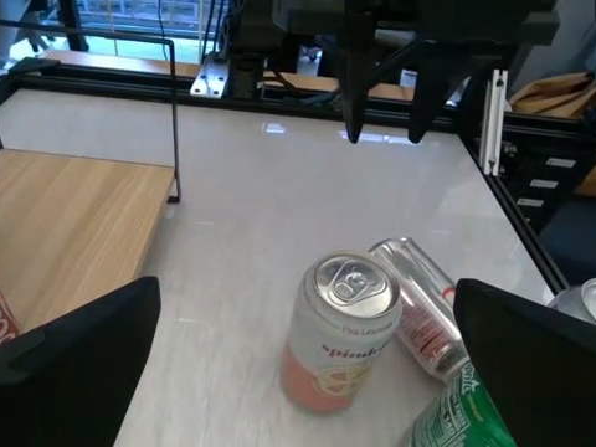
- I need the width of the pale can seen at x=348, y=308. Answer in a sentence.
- Width-wise, the pale can seen at x=348, y=308 comes in at 5.8 centimeters.
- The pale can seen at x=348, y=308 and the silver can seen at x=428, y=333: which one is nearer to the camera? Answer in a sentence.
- Comparing the pale can seen at x=348, y=308 and the silver can seen at x=428, y=333, the smaller distance from the camera belongs to the pale can.
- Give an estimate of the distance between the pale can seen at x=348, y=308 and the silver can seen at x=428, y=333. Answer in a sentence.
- The actual distance between the pale can seen at x=348, y=308 and the silver can seen at x=428, y=333 is close to 11.3 centimeters.
